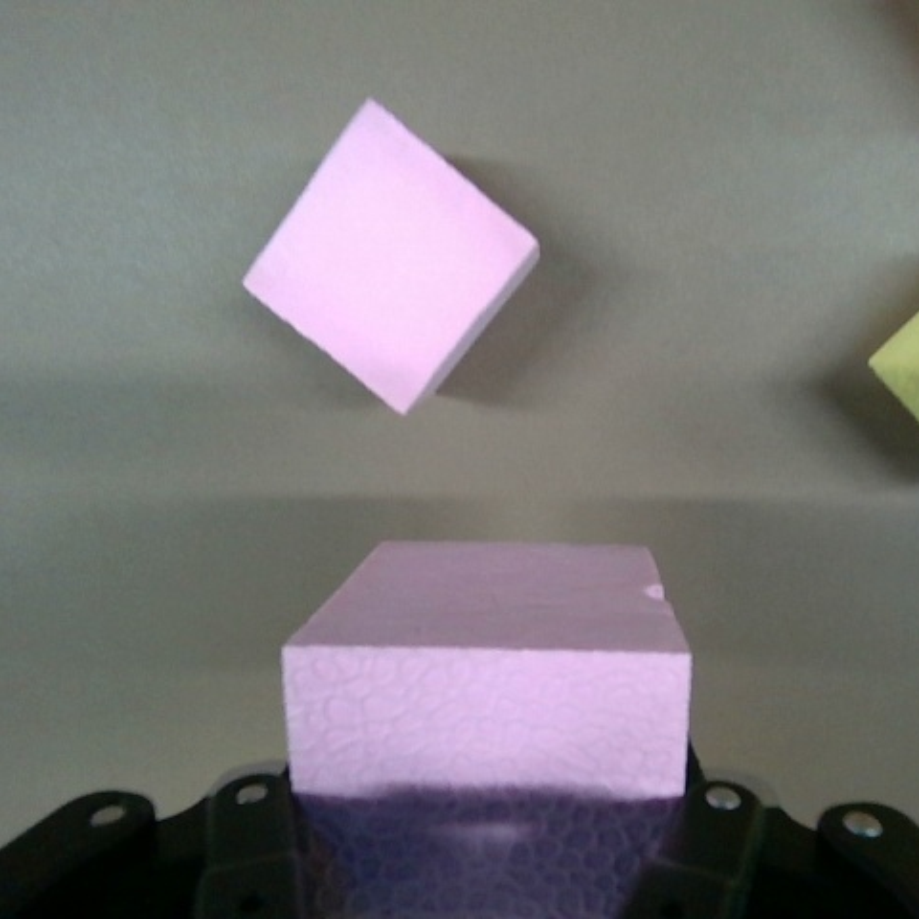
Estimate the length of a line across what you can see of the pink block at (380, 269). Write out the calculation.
Real size: about 6.2 cm
Endpoints: (319, 346), (458, 173)
Apparent size = sqrt((458 - 319)^2 + (346 - 173)^2) = 222 px
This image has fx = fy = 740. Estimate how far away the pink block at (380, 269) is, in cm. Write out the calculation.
Depth = focal length * real size / apparent size = 740 * 6.2 / 222 = 20.7 cm
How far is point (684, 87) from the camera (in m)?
0.253
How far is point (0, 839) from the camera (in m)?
0.314
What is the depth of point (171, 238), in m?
0.262
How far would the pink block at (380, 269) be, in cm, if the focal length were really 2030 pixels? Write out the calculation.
Depth = focal length * real size / apparent size = 2030 * 6.2 / 222 = 56.7 cm
